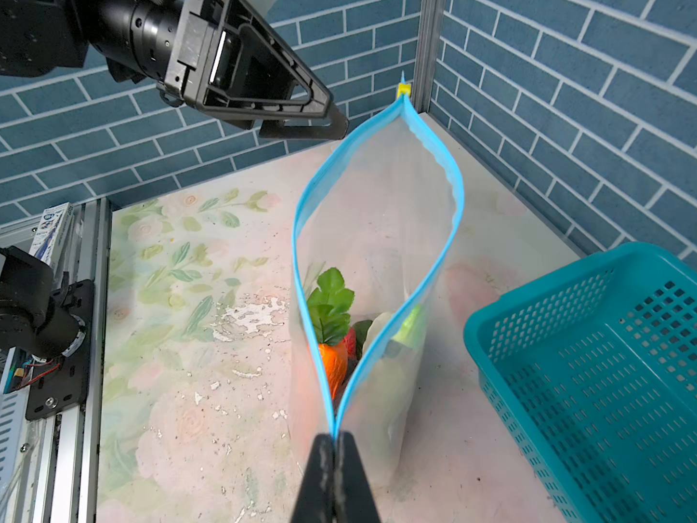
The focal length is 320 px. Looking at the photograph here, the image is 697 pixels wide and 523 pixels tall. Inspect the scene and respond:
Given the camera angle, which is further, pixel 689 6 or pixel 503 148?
pixel 503 148

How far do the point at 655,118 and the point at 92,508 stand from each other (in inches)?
30.30

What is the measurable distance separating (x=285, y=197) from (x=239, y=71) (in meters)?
0.436

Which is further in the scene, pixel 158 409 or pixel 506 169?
pixel 506 169

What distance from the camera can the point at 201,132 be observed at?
64.0 centimetres

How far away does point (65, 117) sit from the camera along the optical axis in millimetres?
525

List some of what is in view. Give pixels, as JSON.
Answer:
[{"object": "zipper", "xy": [459, 196]}]

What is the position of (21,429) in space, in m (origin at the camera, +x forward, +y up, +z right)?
(0.388, -0.200, -0.417)

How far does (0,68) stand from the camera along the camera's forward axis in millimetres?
188

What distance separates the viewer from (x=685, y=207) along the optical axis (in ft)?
1.339

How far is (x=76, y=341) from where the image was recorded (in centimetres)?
43.9

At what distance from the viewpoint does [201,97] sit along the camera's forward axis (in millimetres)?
187

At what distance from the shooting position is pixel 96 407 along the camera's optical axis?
40.8cm

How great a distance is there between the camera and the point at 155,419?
15.52 inches

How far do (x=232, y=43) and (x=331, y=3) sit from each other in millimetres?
513

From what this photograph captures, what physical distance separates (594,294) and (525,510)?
24.4 cm

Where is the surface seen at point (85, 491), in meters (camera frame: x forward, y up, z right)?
(0.351, -0.245, -0.302)

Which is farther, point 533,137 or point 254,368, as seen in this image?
point 533,137
